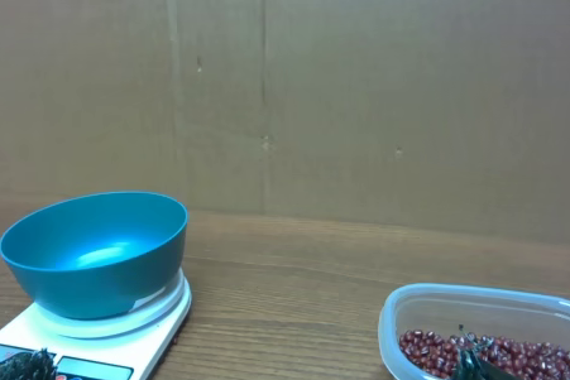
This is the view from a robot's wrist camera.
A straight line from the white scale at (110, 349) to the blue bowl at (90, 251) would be 14.3 centimetres long.
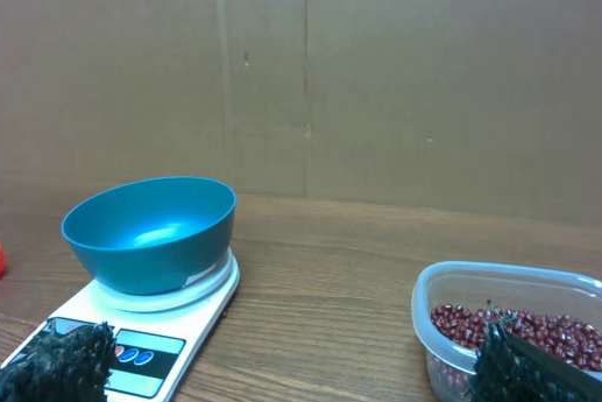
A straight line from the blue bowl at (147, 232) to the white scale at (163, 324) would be 14.6 centimetres long.
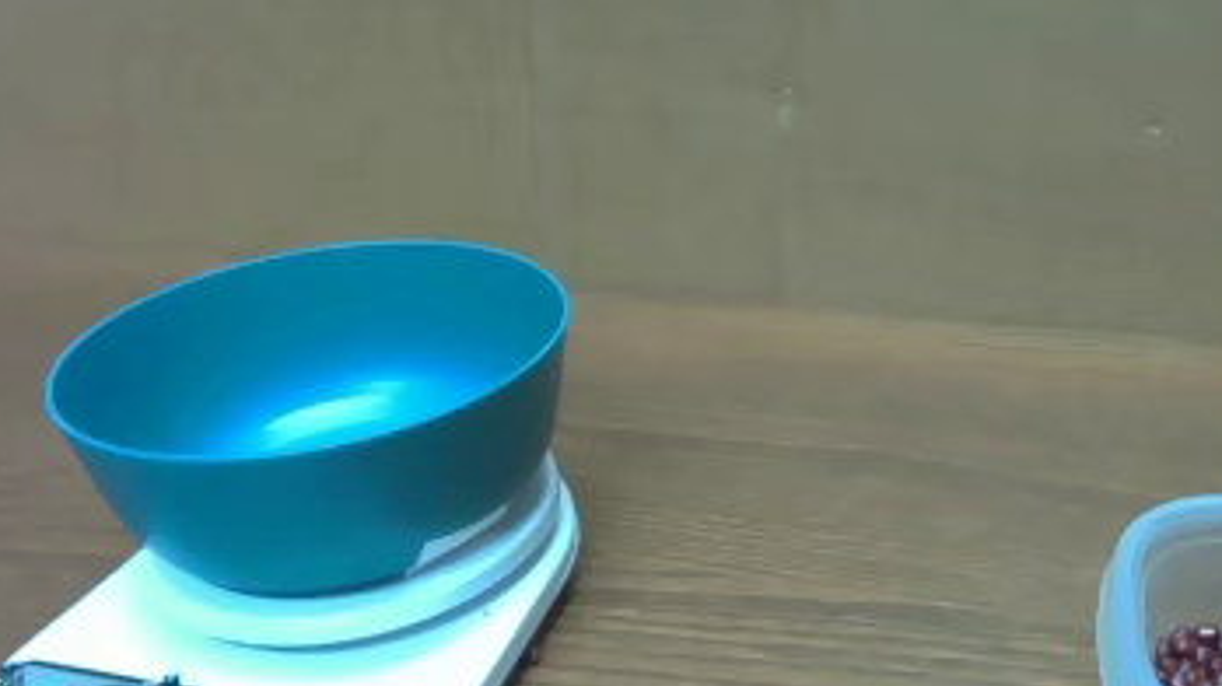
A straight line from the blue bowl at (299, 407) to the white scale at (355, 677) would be 14.3 centimetres long.
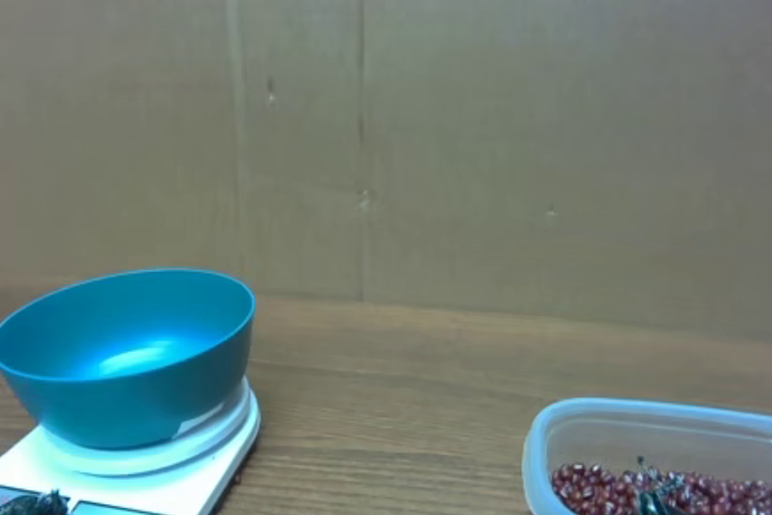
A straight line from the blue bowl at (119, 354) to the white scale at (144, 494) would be 14.6 centimetres long.
